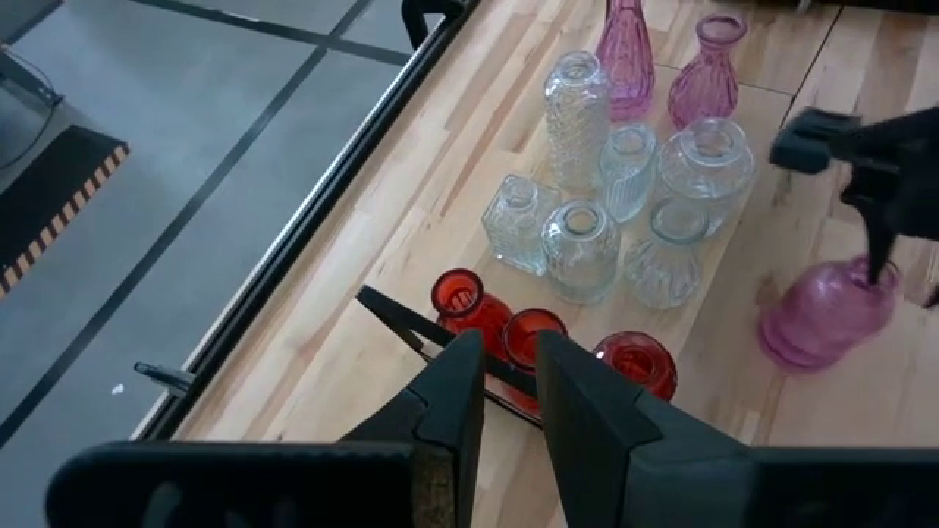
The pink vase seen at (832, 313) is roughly 6.0 cm across.
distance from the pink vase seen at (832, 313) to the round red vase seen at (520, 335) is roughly 21.9 cm
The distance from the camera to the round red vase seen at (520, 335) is 31.9 cm.
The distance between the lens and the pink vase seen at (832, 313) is 32.7 cm.
